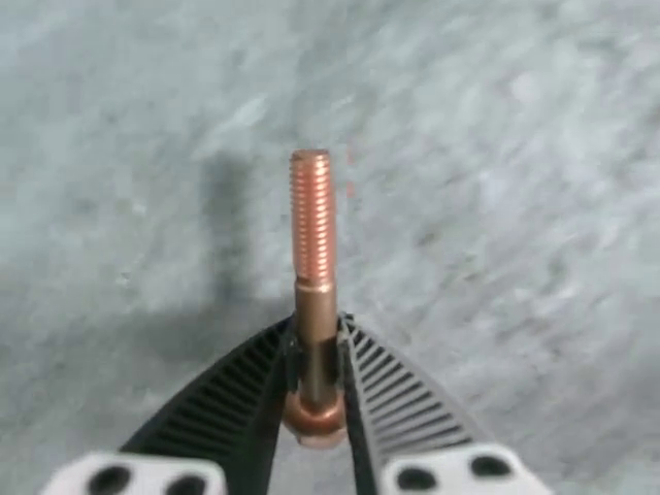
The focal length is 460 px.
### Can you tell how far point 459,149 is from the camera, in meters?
0.122m

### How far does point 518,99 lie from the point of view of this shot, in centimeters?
11.8cm

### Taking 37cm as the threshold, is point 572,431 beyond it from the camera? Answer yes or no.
no

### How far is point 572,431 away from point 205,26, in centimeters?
17.8cm

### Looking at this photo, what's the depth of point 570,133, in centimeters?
12.3cm

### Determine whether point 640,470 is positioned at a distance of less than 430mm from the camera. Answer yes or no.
yes

